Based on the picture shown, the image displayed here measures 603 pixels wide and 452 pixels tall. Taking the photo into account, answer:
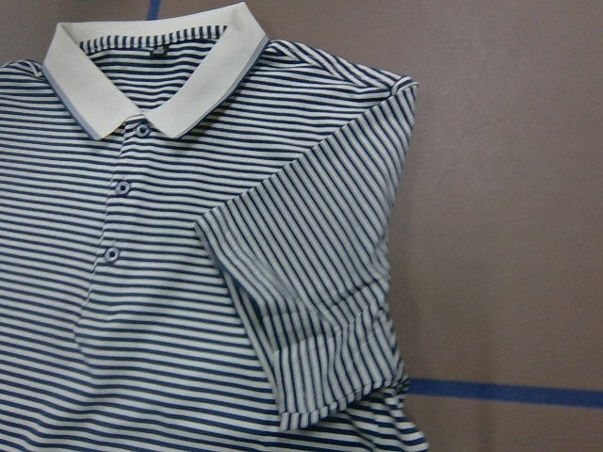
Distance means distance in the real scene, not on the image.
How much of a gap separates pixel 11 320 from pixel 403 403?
11.15 inches

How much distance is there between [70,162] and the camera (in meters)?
0.35

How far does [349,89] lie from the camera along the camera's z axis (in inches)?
13.07

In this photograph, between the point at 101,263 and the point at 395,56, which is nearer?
the point at 101,263

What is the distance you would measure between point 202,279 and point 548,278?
23.2 cm

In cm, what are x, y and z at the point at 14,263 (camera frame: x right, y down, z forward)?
(-22.0, 2.9, 33.1)

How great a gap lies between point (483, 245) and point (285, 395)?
162 millimetres

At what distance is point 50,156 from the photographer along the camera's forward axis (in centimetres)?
35.4

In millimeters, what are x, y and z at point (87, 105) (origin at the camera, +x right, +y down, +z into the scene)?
(-175, -96, 353)

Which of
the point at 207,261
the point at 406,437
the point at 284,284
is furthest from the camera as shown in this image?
the point at 207,261

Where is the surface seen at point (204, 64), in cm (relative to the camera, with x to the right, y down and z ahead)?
(-7.9, -12.9, 35.1)

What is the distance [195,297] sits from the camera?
307 mm

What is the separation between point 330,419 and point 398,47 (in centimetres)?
27.6

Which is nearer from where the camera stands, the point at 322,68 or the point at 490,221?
the point at 490,221

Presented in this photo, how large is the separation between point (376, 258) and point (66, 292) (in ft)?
0.74

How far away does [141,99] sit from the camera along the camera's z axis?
1.182ft

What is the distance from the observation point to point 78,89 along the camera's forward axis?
0.36 metres

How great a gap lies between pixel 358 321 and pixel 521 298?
0.11 m

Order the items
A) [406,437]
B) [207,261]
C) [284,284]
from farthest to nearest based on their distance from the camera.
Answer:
1. [207,261]
2. [284,284]
3. [406,437]

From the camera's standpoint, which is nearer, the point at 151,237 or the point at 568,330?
the point at 568,330

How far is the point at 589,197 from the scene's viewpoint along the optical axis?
0.952 feet

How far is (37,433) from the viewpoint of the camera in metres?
0.29

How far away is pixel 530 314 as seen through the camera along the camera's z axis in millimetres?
275
